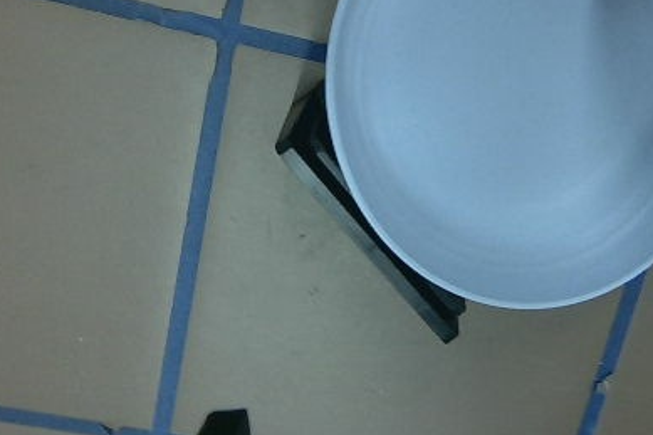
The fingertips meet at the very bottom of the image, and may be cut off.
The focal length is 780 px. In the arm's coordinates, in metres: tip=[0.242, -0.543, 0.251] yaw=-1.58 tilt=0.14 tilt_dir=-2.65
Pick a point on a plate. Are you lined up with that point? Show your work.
Plate: at (531, 79)
Where the gripper would land: (420, 161)
Gap right in the image ~ 0.057 m
Gap up in the image ~ 0.035 m
Image right, in the arm's axes = (cos(yaw), sin(yaw)) = (cos(-1.58), sin(-1.58)) = (-0.009, -1.000)
Image up, in the arm's axes = (-sin(yaw), cos(yaw)) = (1.000, -0.009)
Move = gap right * image right + gap up * image up = 0.057 * (-0.009, -1.000) + 0.035 * (1.000, -0.009) = (0.034, -0.057) m
Target = tip + move = (0.242, -0.543) + (0.034, -0.057) = (0.276, -0.600) m
Length of the move = sqrt(0.034**2 + (-0.057)**2) = 0.066 m
Lined up (within 0.02 m)? 0.066 >= 0.02, so no
